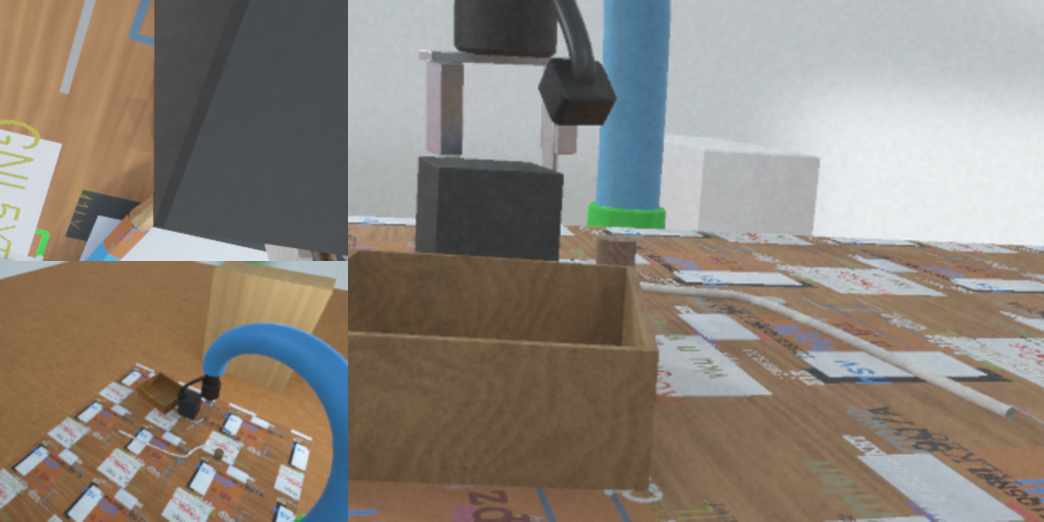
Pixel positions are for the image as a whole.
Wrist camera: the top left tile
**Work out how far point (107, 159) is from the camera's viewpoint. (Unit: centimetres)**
In this image, the depth of point (107, 159) is roughly 18.7cm.

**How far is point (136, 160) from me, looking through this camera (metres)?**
Relative to the camera, point (136, 160) sits at a depth of 0.187m.

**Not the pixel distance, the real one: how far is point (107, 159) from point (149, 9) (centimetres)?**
Going straight from point (107, 159) to point (149, 9) covers 5.7cm.

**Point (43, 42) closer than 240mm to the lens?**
yes

